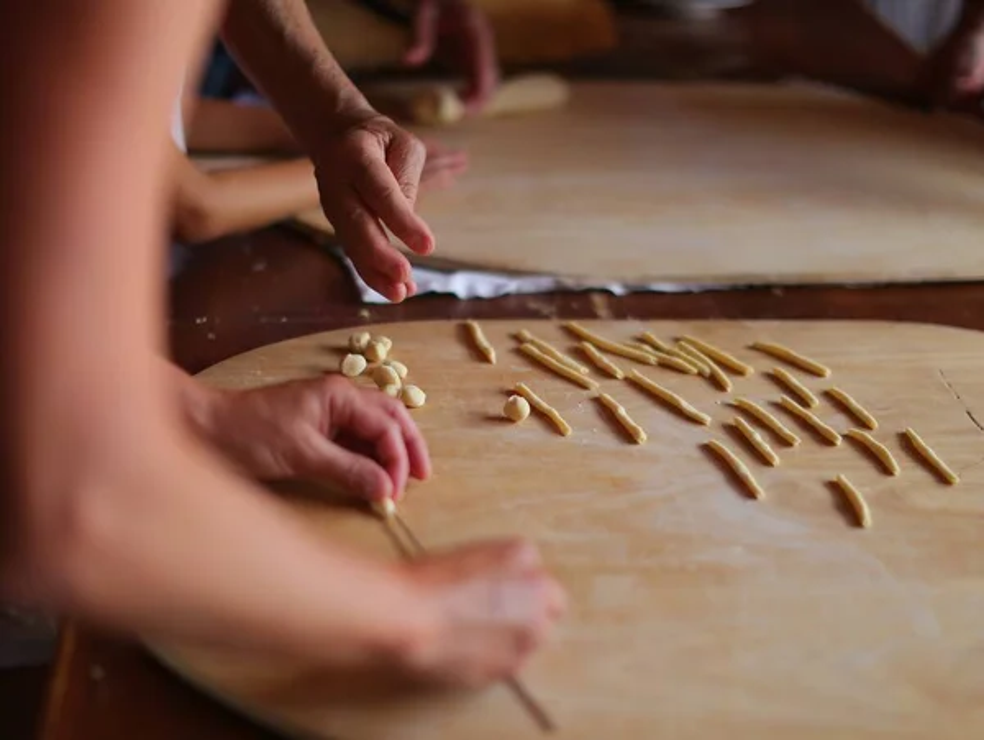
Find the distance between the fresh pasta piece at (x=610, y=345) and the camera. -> 1010mm
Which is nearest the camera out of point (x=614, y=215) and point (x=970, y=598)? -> point (x=970, y=598)
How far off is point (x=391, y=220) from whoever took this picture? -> 931mm
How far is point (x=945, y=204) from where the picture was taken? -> 1222mm
